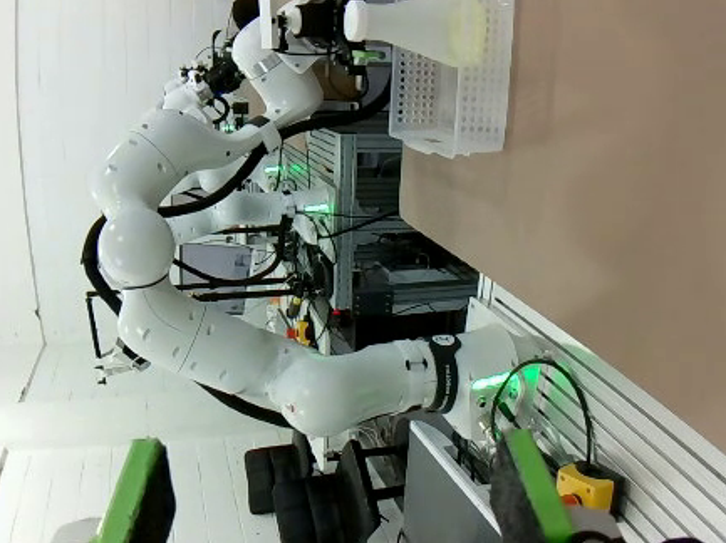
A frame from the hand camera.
Query: Quick one: depth of the spot at [77, 483]? Answer in a sentence.
Result: The spot at [77, 483] sits 3.25 metres from the camera.
Query: Along the viewing direction, how far away is the spot at [575, 274]? Answer in a sentence.
Result: The spot at [575, 274] appears at a camera distance of 0.61 metres.
Query: How far from the camera would you say the spot at [99, 434] is? Answer in a sentence.
Result: The spot at [99, 434] appears at a camera distance of 3.72 metres.
Query: The spot at [17, 191]: how much farther than the spot at [520, 59]? Answer in a sentence.
Result: The extra depth of the spot at [17, 191] over the spot at [520, 59] is 3.37 metres.
